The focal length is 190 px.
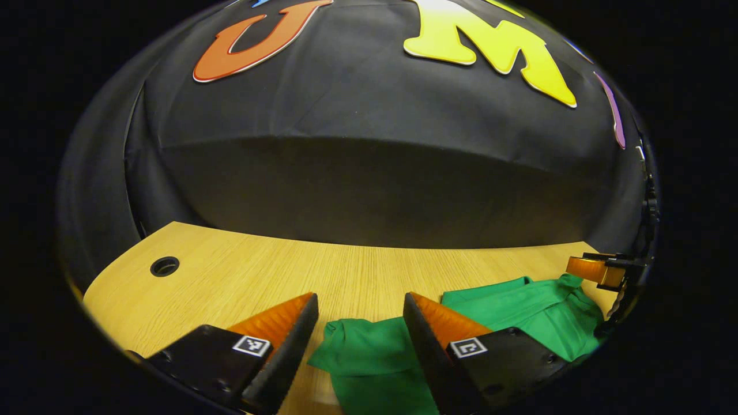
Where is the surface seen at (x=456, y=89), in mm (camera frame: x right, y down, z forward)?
(105, -162, 158)

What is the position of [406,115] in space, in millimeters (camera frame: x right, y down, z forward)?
(42, -116, 175)

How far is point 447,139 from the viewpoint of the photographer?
18.5 cm

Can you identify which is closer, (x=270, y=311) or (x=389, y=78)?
(x=270, y=311)

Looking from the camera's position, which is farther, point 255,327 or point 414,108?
point 414,108

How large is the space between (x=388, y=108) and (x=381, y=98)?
15 mm

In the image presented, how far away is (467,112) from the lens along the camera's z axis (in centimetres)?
16.9

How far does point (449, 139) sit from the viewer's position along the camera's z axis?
0.608 feet

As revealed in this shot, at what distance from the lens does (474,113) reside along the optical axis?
16.9 centimetres

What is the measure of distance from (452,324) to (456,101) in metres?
0.24

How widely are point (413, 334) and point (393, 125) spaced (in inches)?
8.59

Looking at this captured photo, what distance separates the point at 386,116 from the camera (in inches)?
6.96

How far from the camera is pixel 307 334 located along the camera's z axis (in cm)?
9.1

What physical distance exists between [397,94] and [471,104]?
0.307ft

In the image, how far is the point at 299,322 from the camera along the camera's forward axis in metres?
0.09

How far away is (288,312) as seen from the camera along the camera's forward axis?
93 mm

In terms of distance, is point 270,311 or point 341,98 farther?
point 341,98

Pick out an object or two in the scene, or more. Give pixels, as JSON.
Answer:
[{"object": "green shirt", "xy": [519, 305]}, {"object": "wooden table", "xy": [259, 271]}, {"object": "black cloth wall", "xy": [375, 190]}]
